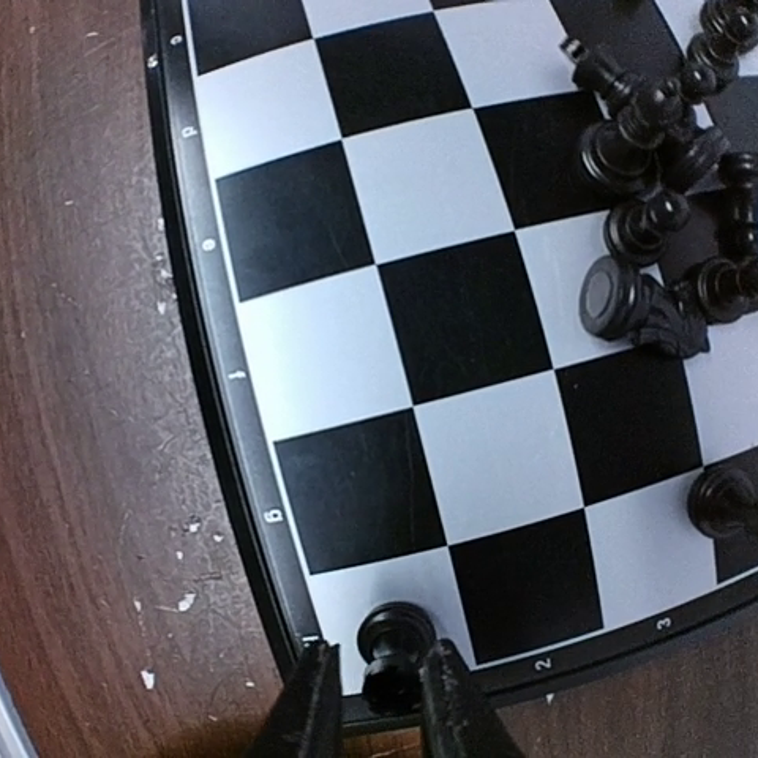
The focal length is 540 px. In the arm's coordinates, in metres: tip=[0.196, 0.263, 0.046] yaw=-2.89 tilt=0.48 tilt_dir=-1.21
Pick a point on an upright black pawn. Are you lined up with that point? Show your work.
Upright black pawn: at (395, 630)
Going straight down, the gripper lands at: (381, 661)
Offset right in the picture ≈ 0.002 m
Offset up in the picture ≈ 0.003 m
Picture right, in the arm's axes = (cos(yaw), sin(yaw)) = (cos(-2.89), sin(-2.89)) = (-0.969, -0.249)
Picture up, in the arm's axes = (-sin(yaw), cos(yaw)) = (0.249, -0.969)
Move = offset right * picture right + offset up * picture up = 0.002 * (-0.969, -0.249) + 0.003 * (0.249, -0.969) = (-0.001, -0.003) m
Goal = tip + move = (0.196, 0.263) + (-0.001, -0.003) = (0.195, 0.260) m
Length of the move = sqrt((-0.001)^2 + (-0.003)^2) = 0.003 m
Lined up (within 0.02 m)? 0.003 < 0.02, so yes
